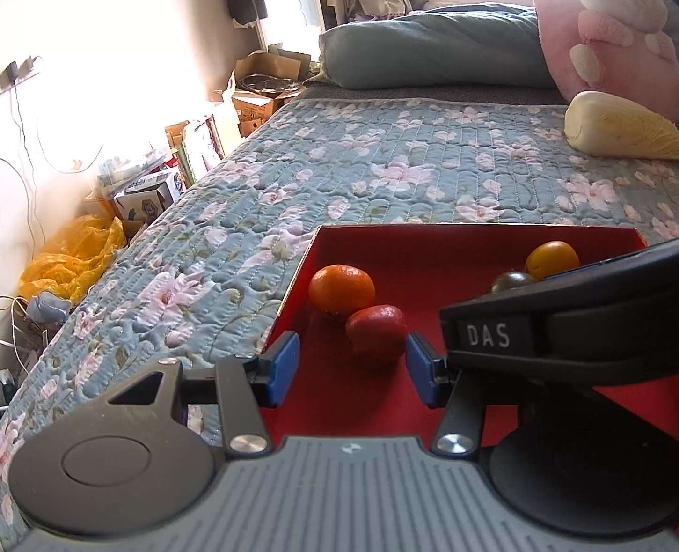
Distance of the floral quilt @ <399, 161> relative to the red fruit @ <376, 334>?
About 25.5 cm
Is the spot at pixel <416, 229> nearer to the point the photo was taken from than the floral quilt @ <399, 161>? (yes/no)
Yes
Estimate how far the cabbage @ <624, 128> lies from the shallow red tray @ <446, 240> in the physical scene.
About 31.3 cm
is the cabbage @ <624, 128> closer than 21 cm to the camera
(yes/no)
No
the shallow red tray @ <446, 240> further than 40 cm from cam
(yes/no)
No
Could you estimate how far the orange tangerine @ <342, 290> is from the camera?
About 19.9 cm
